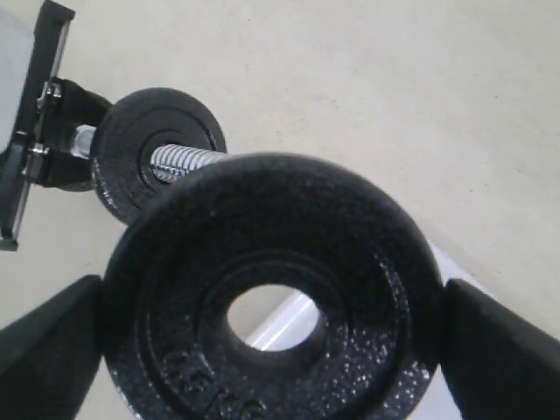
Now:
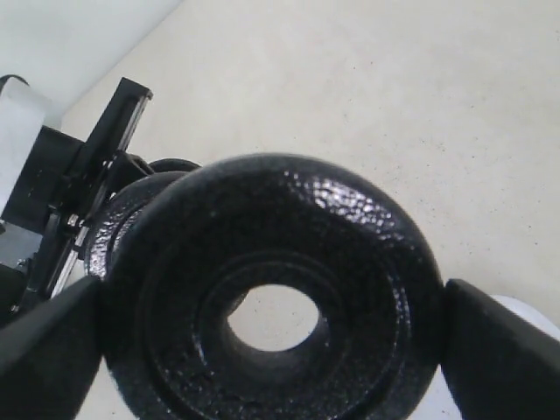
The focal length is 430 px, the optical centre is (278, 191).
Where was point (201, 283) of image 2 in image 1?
moved
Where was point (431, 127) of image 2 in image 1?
[325, 85]
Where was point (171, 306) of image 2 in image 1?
moved
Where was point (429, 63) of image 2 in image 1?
[318, 26]
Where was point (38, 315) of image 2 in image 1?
on the gripper
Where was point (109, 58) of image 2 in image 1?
out of view
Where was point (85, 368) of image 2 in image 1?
on the gripper
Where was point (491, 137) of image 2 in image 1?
[372, 98]
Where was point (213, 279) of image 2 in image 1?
moved
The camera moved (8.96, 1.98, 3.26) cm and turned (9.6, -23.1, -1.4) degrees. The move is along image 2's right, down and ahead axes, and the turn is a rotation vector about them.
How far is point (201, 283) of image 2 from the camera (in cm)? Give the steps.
Same point in image 1: it moved, so can't triangulate
Depth by eye ≈ 9.6 cm
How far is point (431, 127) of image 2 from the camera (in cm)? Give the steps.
Same point in image 1: (325, 85)
Lens distortion: small
Corrected for the turn = (325, 85) rotated by (-9.6, 23.1, 1.4) degrees = (518, 154)
Disparity in x = 518 - 431 = 87 px
Pixels from centre = 518 - 278 = 240 px
Depth = (focal length · move right - pixels from centre · move ahead) / disparity = (430 · 8.96 - 240 · 3.26) / 87 = (3852.8 - 782.4) / 87 = 3070.4 / 87 = 35.3 cm
